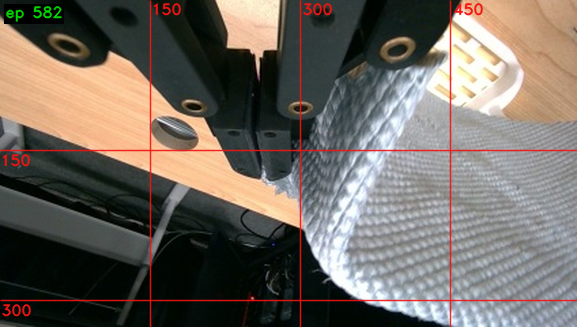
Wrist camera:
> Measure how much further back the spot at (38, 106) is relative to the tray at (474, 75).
approx. 8.1 centimetres
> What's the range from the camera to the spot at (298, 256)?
approx. 153.2 centimetres
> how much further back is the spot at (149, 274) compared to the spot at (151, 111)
approx. 136.7 centimetres
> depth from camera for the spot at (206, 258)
approx. 139.9 centimetres
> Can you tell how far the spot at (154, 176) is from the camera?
approx. 146.2 centimetres
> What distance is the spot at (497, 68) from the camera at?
approx. 21.2 centimetres
